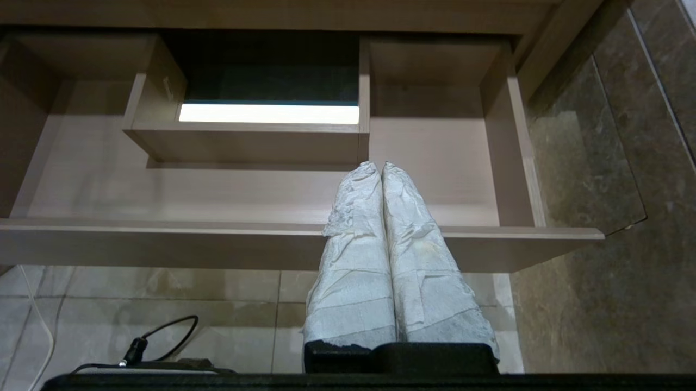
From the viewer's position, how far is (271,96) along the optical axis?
2.717 feet

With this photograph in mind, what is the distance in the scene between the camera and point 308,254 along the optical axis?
1.772 feet

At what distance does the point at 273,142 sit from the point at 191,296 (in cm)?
48.9

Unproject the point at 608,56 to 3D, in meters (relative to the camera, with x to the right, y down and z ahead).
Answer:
(0.411, -0.223, 0.551)

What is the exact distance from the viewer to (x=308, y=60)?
866 mm

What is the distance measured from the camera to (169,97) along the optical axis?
28.80 inches

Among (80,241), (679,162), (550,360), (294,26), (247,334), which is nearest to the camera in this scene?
(679,162)

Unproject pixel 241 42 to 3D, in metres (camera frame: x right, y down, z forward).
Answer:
(-0.250, -0.365, 0.829)

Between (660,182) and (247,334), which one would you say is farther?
(247,334)

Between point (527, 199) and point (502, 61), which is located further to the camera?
point (502, 61)

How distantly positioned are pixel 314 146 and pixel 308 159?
0.053 m

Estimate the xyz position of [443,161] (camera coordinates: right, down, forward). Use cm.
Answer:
(19.3, -7.3, 71.6)

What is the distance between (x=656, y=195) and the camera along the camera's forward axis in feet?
1.537

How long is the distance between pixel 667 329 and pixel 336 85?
73.1cm

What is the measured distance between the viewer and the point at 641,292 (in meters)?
0.489

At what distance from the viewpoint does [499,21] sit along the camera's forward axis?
0.595 metres

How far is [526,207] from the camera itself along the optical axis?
569 mm

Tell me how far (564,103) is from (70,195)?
962 mm

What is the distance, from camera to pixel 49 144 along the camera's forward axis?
2.373 feet

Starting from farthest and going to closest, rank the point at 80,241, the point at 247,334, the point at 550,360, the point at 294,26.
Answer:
the point at 247,334 > the point at 550,360 > the point at 294,26 > the point at 80,241

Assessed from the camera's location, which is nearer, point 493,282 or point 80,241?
point 80,241

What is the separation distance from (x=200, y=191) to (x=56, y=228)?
0.263 metres

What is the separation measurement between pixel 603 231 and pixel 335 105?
1.896 feet
